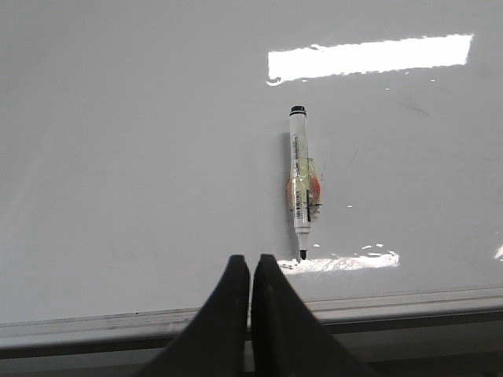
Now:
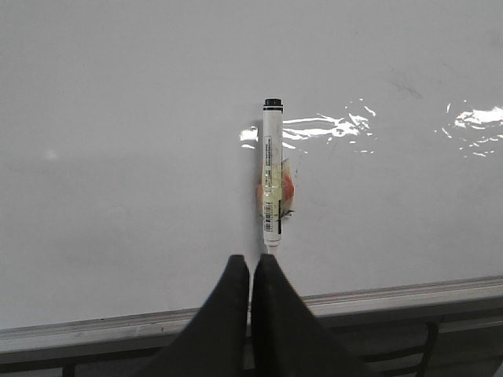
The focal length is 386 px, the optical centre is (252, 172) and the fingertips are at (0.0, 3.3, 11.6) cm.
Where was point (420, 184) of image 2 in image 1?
[440, 188]
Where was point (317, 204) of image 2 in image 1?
[344, 204]
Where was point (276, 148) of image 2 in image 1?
[302, 143]
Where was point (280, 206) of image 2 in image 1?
[308, 195]
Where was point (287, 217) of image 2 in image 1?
[315, 214]
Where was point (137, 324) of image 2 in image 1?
[171, 319]
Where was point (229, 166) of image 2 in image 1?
[260, 170]
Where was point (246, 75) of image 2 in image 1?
[274, 98]
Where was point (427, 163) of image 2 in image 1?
[444, 170]
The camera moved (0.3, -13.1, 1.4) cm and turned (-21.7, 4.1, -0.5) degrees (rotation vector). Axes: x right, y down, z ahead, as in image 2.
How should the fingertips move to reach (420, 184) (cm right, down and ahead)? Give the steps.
Match in image 1: (440, 188)
Lens distortion: small
Corrected for the turn = (440, 188) rotated by (21.7, -4.1, 0.5) degrees = (417, 40)
Disparity in y = 40 - 184 = -144 px
Pixels from centre = 40 - 172 = -132 px
Depth = (focal length × move down - pixels from centre × move ahead) / disparity = (386 × (-13.1) - (-132) × 1.4) / (-144) = (-5056.6 - (-184.8)) / (-144) = -4871.8 / (-144) = 33.8 cm
Right of the camera ≈ 14.6 cm
Down from the camera ≈ 1.1 cm
From the fingertips = (right, down, depth) - fingertips = (14.6, 1.1, 33.8) - (0.0, 3.3, 11.6) = (14.6, -2.2, 22.2) cm
Between the fingers? no
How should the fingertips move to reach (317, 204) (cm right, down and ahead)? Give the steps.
Match in image 1: (344, 204)
Lens distortion: small
Corrected for the turn = (344, 204) rotated by (21.7, -4.1, 0.5) degrees = (318, 56)
Disparity in y = 56 - 204 = -148 px
Pixels from centre = 56 - 172 = -116 px
Depth = (focal length × move down - pixels from centre × move ahead) / disparity = (386 × (-13.1) - (-116) × 1.4) / (-148) = (-5056.6 - (-162.4)) / (-148) = -4894.2 / (-148) = 33.1 cm
Right of the camera = (x - centre x) × depth / focal length = (317 - 252) × 33.1 / 386 = 5.6 cm
Down from the camera = (y - centre y) × depth / focal length = (204 - 172) × 33.1 / 386 = 2.7 cm
From the fingertips = (right, down, depth) - fingertips = (5.6, 2.7, 33.1) - (0.0, 3.3, 11.6) = (5.6, -0.6, 21.5) cm
Between the fingers? no
